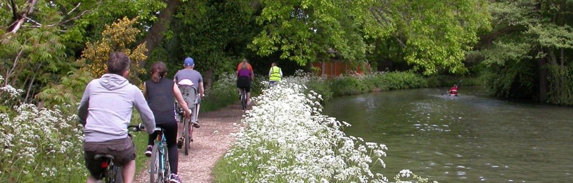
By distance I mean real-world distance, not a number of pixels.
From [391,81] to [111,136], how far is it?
45.1m

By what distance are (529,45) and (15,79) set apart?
83.3ft

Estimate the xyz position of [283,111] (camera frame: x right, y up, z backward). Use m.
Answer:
(-0.04, -0.28, -9.70)

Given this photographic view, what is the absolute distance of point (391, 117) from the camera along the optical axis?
23.4 metres

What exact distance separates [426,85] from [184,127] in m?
44.9

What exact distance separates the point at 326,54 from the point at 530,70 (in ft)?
39.1

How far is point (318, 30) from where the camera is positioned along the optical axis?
1944 cm

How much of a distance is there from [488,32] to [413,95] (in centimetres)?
785

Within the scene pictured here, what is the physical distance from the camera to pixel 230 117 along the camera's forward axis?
18312mm

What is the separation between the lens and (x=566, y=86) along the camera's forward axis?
101 ft

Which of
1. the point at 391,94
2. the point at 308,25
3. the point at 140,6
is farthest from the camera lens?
the point at 391,94

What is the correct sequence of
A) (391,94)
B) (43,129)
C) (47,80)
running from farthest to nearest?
(391,94) > (47,80) > (43,129)

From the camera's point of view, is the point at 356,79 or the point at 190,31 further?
the point at 356,79

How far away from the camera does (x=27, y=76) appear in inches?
418

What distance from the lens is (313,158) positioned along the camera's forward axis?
7.78 metres

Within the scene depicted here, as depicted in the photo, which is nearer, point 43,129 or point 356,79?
point 43,129

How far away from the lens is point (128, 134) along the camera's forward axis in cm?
564

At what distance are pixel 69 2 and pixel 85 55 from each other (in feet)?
7.32

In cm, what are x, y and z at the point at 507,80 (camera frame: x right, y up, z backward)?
(1127, 56, -3525)

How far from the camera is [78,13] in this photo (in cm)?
1608

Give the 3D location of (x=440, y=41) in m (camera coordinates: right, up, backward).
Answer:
(4.37, 1.43, -19.55)

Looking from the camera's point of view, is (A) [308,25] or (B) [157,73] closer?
(B) [157,73]

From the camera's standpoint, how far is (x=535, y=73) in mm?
34188
